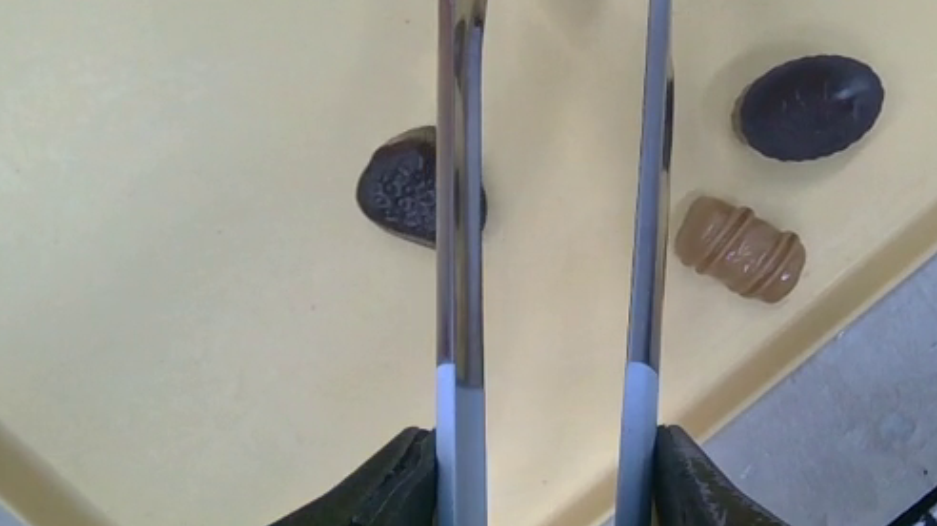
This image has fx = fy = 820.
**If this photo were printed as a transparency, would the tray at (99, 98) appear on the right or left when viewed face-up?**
Left.

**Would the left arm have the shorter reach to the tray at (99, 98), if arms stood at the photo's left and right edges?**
Yes.

